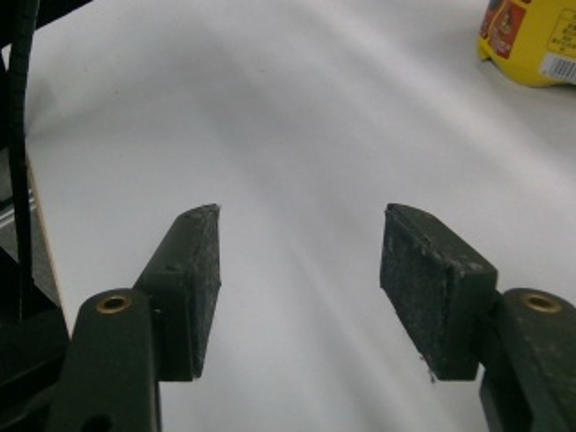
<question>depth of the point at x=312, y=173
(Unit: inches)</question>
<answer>I'd estimate 8.0 inches.</answer>
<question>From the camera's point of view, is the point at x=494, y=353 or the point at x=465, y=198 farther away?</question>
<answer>The point at x=465, y=198 is deeper.</answer>
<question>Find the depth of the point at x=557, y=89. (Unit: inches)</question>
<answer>That's 8.0 inches.</answer>
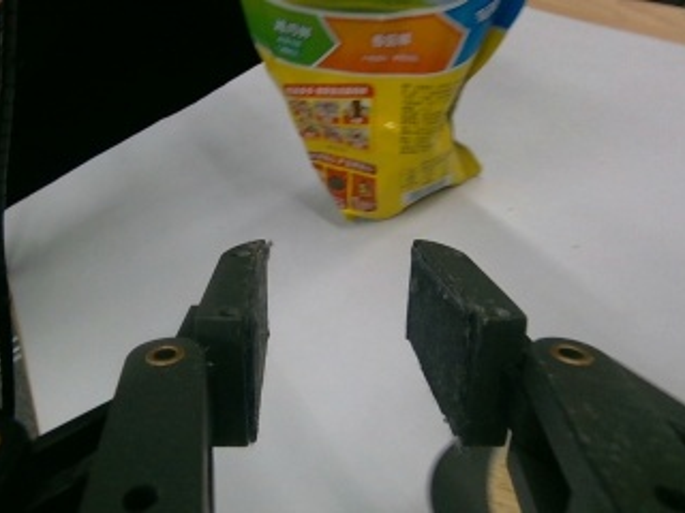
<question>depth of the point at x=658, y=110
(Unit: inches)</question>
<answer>I'd estimate 12.6 inches.</answer>
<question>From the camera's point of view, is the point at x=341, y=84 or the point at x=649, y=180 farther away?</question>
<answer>The point at x=649, y=180 is deeper.</answer>
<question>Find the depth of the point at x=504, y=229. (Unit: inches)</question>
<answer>That's 11.3 inches.</answer>
